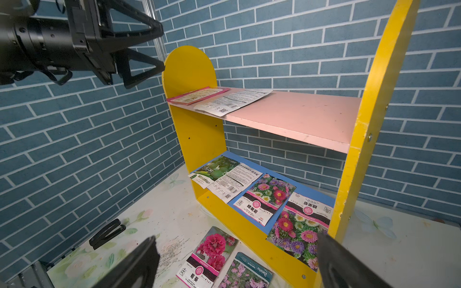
Question: how far forward along the gripper's pointing direction is the aster packet @ x=264, y=199 relative to the finger tips
Give it in centimetres.
Answer: Roughly 31.1 centimeters

Question: State the lateral offset of the aster packet @ x=264, y=199 with respect to the gripper tips. Give it in centimetres.
Answer: Right: 9.3 centimeters

